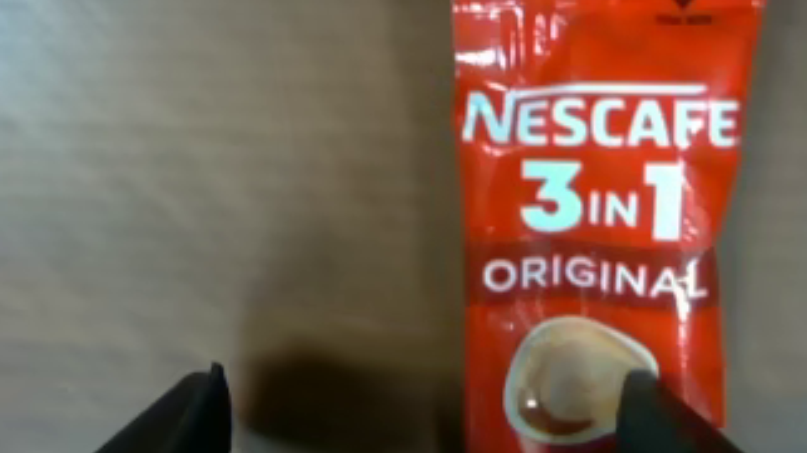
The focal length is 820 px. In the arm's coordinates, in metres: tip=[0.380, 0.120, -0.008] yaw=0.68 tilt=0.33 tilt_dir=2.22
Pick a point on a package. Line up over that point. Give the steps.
Package: at (607, 31)
Spot straight below the gripper: (420, 391)
Gap right in the image: about 0.019 m
Gap up in the image: about 0.044 m
Image right, in the arm's axes = (cos(yaw), sin(yaw)) = (cos(0.68), sin(0.68)) = (0.778, 0.629)
Image up, in the arm's axes = (-sin(yaw), cos(yaw)) = (-0.629, 0.778)
Move = gap right * image right + gap up * image up = 0.019 * (0.778, 0.629) + 0.044 * (-0.629, 0.778) = (-0.013, 0.046) m
Goal = tip + move = (0.380, 0.120) + (-0.013, 0.046) = (0.367, 0.166) m
Distance to move = sqrt((-0.013)^2 + 0.046^2) = 0.048 m
Lined up already (within 0.02 m)? 0.048 >= 0.02, so no
